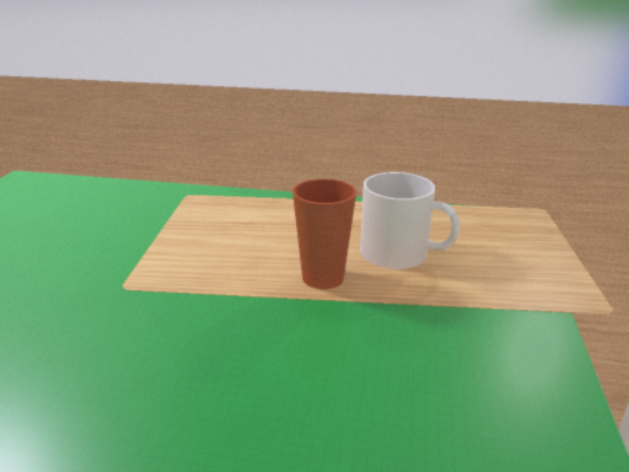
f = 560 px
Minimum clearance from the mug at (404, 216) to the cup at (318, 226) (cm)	3.6
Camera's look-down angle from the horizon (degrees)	28
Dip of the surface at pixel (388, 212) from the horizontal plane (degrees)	90
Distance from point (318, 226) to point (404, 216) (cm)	11.5
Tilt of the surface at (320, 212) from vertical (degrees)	6
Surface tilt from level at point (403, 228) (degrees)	90
